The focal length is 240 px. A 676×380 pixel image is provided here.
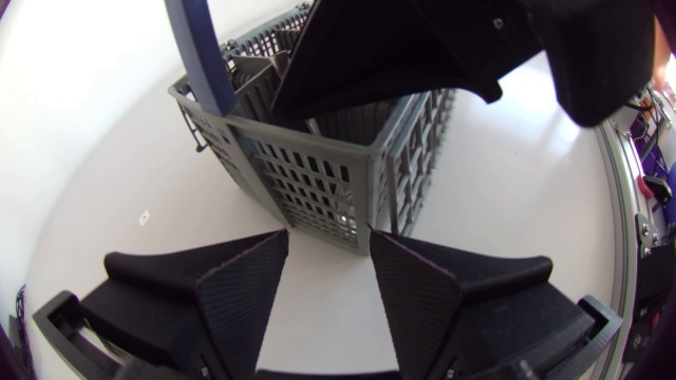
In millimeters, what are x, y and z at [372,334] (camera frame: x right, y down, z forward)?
(29, 107, 131)

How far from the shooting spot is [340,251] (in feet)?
0.562

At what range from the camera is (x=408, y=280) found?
0.072 m

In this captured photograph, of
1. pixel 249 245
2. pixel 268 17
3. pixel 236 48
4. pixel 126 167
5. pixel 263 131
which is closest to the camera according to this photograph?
pixel 249 245

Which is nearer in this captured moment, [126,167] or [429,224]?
[429,224]

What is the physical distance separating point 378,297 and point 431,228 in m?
0.066

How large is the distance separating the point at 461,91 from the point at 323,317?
298 millimetres

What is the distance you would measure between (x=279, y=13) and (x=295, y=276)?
2.473 ft

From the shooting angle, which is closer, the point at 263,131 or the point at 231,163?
the point at 263,131

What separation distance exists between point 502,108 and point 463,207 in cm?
17.0

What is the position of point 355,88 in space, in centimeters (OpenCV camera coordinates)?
(0.9, -2.6, 7.1)

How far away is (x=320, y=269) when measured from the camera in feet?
0.540

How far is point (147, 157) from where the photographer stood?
0.926 feet

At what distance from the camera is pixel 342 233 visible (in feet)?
0.493

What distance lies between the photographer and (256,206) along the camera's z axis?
8.11 inches

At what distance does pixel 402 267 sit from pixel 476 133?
0.210 m

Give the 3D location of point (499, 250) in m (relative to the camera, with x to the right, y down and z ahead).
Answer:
(0.135, 0.062, 0.146)

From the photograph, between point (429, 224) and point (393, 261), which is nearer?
point (393, 261)

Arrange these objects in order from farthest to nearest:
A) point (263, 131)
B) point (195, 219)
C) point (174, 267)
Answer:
1. point (195, 219)
2. point (263, 131)
3. point (174, 267)

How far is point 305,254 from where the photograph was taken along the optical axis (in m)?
0.173

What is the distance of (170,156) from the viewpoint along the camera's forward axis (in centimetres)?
27.1

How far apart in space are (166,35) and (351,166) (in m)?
0.639

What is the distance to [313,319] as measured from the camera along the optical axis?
0.143 m
